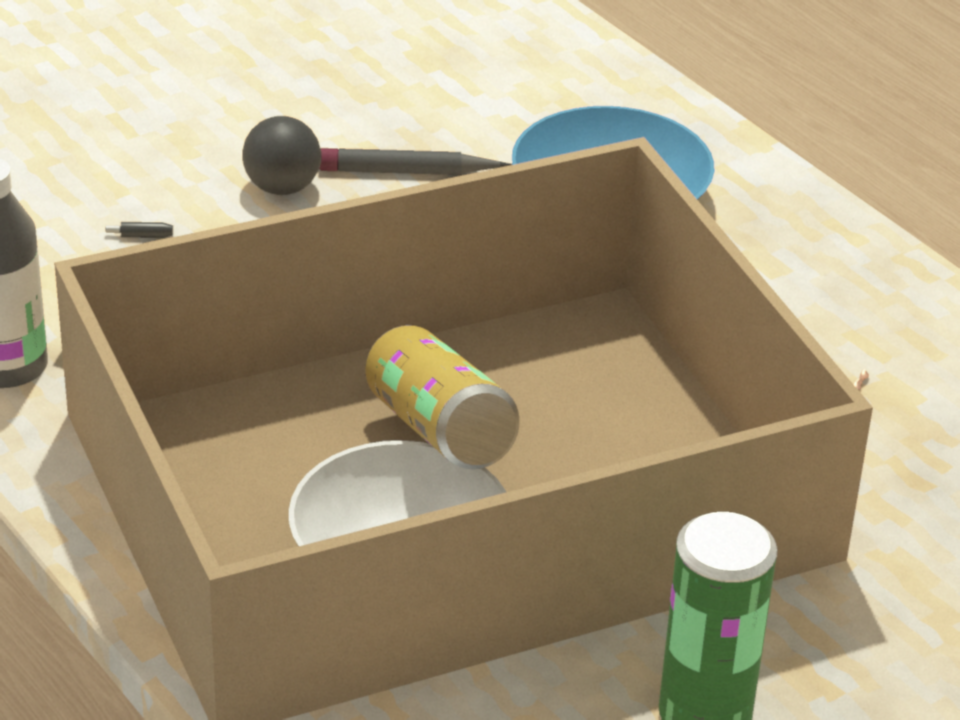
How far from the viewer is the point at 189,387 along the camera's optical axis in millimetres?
1611

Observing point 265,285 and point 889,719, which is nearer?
point 889,719

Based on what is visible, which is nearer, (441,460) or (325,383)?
(441,460)

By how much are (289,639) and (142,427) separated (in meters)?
0.15

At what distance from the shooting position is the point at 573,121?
183.5 cm

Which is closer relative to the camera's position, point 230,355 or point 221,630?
point 221,630

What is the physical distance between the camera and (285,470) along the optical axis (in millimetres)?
1554

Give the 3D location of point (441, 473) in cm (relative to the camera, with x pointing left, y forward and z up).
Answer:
(2.3, 152.1, -6.9)

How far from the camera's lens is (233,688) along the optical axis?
1362mm

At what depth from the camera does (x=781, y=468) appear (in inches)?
56.55

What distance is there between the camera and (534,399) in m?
1.62

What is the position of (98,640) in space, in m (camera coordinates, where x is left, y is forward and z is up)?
(0.221, 1.446, -0.162)

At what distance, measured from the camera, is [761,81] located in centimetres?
360.3

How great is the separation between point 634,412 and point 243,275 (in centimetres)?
26.6

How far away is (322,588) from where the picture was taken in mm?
1343

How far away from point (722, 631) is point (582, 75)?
2.329ft

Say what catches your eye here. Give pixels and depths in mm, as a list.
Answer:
- plug (141, 229): 1739 mm

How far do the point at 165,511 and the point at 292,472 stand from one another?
189 mm
